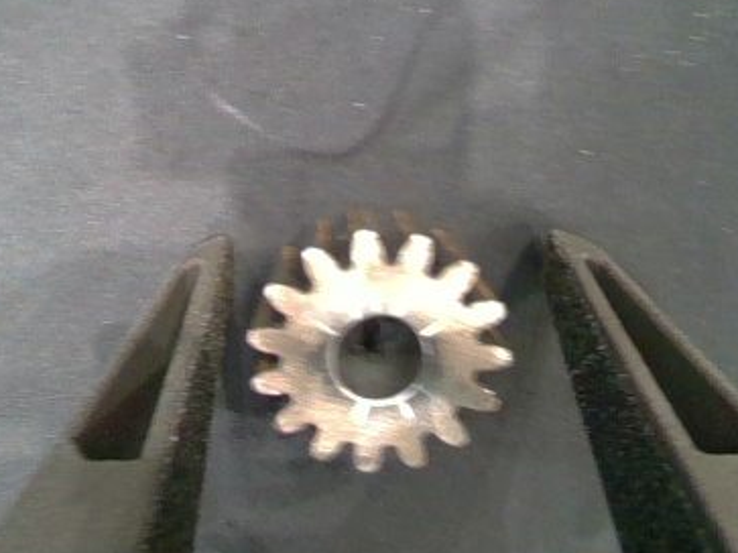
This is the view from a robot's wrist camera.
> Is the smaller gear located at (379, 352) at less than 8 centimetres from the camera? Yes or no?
no
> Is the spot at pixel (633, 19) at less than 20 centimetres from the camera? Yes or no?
yes
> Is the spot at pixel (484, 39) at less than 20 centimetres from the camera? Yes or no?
yes
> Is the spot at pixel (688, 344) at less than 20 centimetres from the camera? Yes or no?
yes
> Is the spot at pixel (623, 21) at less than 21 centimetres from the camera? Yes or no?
yes
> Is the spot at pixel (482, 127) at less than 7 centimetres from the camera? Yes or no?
no
